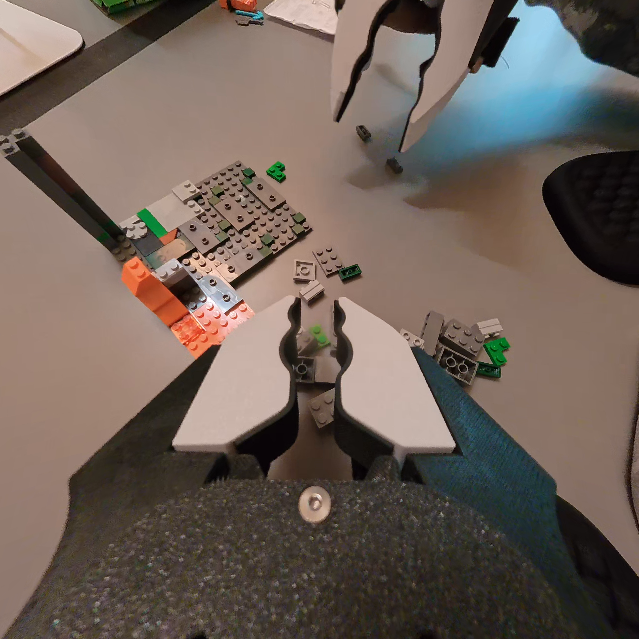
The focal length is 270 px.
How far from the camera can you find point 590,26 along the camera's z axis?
0.221m

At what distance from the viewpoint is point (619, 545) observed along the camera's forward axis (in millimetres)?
149

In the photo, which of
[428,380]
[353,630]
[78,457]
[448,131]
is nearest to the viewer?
[353,630]

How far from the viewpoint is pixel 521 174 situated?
0.823 feet

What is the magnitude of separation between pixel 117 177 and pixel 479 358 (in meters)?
0.320

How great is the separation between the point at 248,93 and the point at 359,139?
127mm

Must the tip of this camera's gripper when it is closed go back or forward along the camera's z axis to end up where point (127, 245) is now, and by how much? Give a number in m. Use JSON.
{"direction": "forward", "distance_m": 0.053}

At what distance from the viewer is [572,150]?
0.874 feet

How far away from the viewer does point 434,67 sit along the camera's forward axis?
171 millimetres

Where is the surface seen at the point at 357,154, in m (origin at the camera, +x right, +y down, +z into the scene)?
(0.035, -0.154, 0.251)

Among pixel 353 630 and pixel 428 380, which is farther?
pixel 428 380

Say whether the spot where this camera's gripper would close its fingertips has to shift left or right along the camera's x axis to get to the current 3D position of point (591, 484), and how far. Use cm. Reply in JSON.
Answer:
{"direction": "right", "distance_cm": 16.3}

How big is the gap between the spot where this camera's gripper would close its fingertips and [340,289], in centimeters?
6.0

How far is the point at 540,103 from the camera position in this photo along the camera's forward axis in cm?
29.2

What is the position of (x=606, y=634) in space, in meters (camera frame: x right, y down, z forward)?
(0.042, 0.046, 0.039)

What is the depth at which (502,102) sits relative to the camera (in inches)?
11.41

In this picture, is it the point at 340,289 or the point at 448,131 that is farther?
the point at 448,131

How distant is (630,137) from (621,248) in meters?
0.180

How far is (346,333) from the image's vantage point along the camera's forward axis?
10.0 centimetres

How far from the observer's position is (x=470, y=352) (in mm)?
176

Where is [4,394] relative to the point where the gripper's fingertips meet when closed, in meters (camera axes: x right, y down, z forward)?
(-0.189, 0.055, 0.018)

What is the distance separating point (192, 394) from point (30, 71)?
412 mm

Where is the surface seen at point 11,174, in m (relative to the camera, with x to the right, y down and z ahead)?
(-0.255, -0.120, 0.222)

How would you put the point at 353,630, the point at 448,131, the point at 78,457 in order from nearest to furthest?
the point at 353,630
the point at 78,457
the point at 448,131

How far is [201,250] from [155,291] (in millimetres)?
49

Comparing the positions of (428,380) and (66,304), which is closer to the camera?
(428,380)

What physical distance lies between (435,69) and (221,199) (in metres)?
0.173
